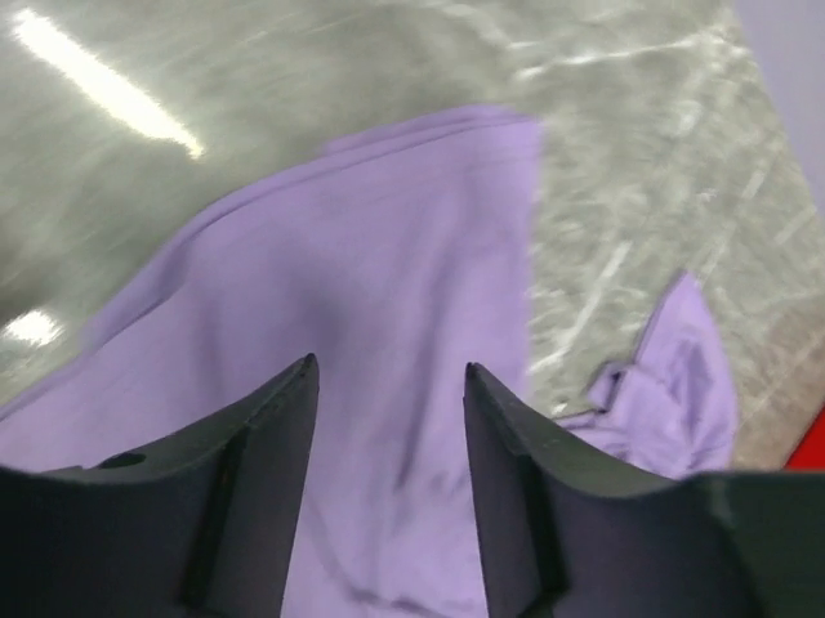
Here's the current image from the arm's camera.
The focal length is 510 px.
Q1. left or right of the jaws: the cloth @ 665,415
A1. right

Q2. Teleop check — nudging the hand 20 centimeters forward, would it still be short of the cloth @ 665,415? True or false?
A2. false

